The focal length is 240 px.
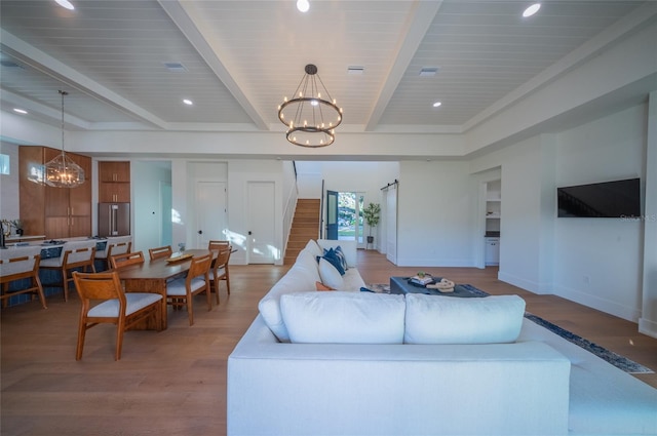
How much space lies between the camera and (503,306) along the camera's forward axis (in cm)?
135

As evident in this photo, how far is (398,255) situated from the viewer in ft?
21.1

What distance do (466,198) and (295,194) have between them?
5.44m

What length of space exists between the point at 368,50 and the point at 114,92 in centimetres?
423

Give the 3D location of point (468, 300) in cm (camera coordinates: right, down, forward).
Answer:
(82, 48, 141)

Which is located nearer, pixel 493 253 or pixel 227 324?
pixel 227 324

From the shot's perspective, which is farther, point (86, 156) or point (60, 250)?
point (86, 156)

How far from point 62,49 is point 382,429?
5061 mm

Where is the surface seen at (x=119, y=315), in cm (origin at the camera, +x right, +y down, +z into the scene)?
(-196, 91, 226)

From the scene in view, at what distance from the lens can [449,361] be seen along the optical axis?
112 centimetres

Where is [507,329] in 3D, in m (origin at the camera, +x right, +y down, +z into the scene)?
(0.99, 0.62, 1.33)

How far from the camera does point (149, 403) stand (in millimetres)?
1768

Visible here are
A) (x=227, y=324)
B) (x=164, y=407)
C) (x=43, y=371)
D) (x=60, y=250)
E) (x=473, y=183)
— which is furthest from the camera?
(x=473, y=183)

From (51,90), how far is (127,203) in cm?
285

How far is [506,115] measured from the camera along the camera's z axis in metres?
4.31

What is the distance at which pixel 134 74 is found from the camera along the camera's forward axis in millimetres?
3512

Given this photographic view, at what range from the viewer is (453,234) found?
6441mm

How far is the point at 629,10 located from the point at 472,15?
1.52 metres

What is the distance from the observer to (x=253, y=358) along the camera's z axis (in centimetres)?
111

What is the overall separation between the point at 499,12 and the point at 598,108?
2107 mm

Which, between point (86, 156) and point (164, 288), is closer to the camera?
point (164, 288)

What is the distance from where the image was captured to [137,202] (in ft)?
21.0

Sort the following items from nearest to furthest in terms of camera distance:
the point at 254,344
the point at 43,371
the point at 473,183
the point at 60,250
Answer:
the point at 254,344
the point at 43,371
the point at 60,250
the point at 473,183
